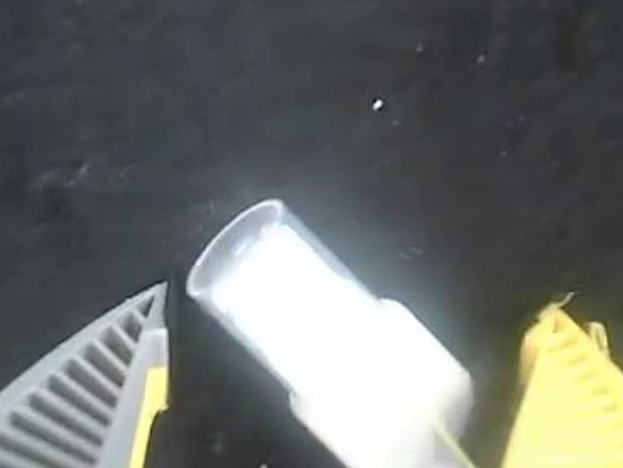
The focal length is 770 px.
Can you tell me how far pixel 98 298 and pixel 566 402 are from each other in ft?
0.23

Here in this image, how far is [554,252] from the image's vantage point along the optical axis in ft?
0.39

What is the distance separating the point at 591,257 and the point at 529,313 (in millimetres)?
13

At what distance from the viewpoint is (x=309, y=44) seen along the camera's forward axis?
0.10m

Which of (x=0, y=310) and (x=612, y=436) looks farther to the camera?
(x=0, y=310)

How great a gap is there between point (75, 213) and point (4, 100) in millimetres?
20

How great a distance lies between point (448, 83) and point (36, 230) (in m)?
0.07

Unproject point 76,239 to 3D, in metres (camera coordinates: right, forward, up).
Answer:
(-0.036, 0.117, -0.001)

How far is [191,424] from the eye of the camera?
0.14 m

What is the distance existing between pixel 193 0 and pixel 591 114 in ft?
0.18

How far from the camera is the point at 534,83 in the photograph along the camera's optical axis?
4.10 inches

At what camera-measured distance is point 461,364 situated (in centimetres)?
13.0

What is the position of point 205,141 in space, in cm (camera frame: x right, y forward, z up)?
(-1.5, 10.9, 1.3)

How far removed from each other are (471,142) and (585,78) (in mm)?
17

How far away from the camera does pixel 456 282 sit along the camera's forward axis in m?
0.12

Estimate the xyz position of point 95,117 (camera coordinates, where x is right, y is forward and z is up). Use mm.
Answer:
(-31, 107, 17)

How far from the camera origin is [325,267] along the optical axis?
11.2cm

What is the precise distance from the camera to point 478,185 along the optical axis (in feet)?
0.37

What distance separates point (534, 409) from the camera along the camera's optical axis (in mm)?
104
